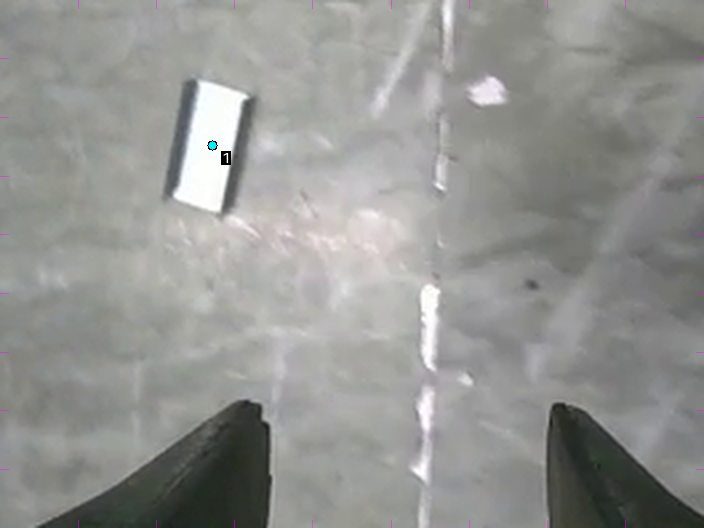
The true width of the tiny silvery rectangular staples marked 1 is 1.5cm.
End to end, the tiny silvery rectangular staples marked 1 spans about 2.6cm.
